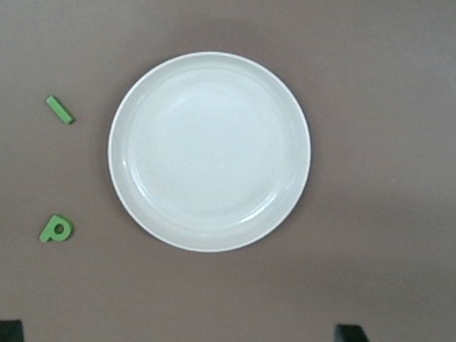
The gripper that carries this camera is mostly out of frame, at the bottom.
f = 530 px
[INFO] forward reach from fingertips to the plate near (210, 147): 14.9 in
[INFO] offset from gripper axis to the plate near (210, 147): Right 0.2 in; up 0.5 in
